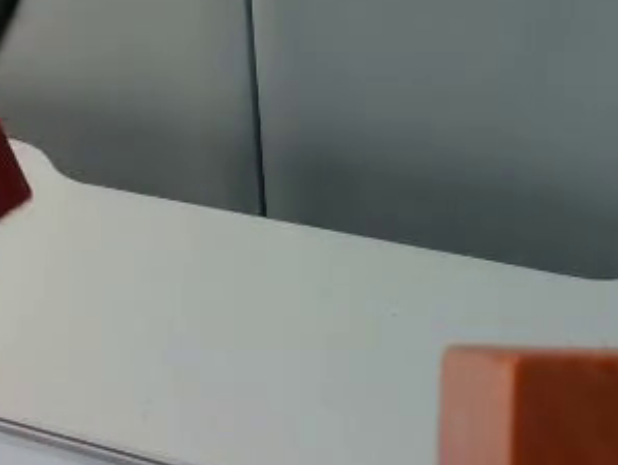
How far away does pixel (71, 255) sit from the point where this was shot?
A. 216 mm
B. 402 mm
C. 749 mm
C. 749 mm
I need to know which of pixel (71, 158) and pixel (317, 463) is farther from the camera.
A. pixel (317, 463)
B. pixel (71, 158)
B. pixel (71, 158)
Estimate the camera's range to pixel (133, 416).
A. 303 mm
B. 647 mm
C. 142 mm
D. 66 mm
B. 647 mm
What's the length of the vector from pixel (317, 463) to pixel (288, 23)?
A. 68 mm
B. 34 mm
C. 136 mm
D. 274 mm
D. 274 mm
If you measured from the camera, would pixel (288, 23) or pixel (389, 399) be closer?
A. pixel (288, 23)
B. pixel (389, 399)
B. pixel (389, 399)
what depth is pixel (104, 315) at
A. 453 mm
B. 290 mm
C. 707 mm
C. 707 mm
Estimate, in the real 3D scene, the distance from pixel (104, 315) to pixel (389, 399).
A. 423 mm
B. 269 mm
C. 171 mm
C. 171 mm
